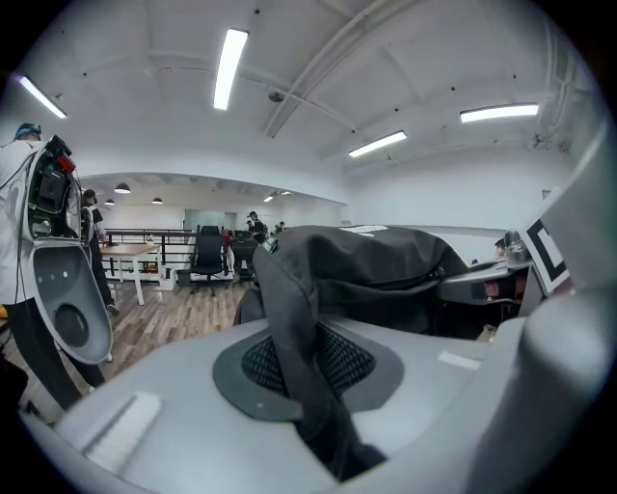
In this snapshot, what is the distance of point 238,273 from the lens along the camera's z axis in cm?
256.6

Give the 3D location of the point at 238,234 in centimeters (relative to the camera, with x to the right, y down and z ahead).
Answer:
(-111.3, -15.9, 230.2)

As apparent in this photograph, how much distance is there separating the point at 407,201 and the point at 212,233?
4606 mm

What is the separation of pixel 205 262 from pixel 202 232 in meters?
0.604

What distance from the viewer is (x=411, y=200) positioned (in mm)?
3150

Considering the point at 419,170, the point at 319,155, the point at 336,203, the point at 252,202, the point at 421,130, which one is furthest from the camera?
the point at 252,202

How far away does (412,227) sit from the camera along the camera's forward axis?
319.3 centimetres

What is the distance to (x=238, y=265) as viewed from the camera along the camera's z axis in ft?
8.251

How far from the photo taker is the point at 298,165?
11.854 ft

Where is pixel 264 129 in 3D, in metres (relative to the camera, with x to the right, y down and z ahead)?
(-0.992, -2.811, 2.948)

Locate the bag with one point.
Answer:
(371, 266)

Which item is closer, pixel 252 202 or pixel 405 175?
pixel 405 175

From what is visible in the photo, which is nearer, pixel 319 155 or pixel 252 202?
pixel 319 155

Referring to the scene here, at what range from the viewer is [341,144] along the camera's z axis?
3308 mm

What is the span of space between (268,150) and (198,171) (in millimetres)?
1690

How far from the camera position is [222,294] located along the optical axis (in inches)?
90.20

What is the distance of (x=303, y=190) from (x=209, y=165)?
2.320m

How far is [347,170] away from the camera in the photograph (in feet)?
14.181
